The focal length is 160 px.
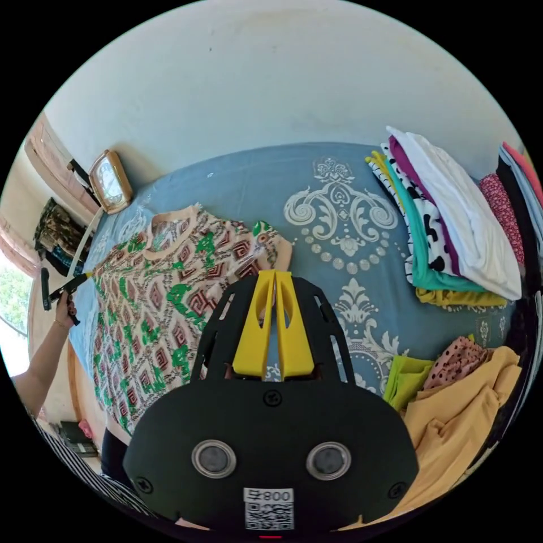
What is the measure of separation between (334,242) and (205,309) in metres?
0.238

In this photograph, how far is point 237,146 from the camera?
0.416 metres

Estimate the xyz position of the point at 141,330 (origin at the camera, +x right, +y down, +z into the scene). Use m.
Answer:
(-0.286, 0.119, 0.264)

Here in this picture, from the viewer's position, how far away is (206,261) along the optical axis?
0.933 ft

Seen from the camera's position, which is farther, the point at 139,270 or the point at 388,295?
the point at 139,270

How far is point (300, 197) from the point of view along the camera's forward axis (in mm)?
293

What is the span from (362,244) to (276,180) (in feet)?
0.779

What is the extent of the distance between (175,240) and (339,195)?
0.377 metres

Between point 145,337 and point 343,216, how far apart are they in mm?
461

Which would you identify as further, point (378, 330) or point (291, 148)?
point (291, 148)

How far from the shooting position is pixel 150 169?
0.502 metres

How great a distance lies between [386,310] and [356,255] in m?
0.094

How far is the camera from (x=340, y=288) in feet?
0.698

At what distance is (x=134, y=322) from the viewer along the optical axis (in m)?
0.276

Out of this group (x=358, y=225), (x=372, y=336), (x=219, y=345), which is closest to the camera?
(x=219, y=345)

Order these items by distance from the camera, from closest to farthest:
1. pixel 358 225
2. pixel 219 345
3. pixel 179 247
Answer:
pixel 219 345, pixel 358 225, pixel 179 247

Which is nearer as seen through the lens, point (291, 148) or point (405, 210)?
point (405, 210)

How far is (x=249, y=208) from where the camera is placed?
0.311 meters

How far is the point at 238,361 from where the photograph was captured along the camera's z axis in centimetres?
6.1

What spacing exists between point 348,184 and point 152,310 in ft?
1.626

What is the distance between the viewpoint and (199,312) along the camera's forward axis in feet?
0.812

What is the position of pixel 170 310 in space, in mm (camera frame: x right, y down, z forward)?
(-194, 65, 264)

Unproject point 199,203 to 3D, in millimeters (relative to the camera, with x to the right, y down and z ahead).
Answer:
(-188, -187, 362)
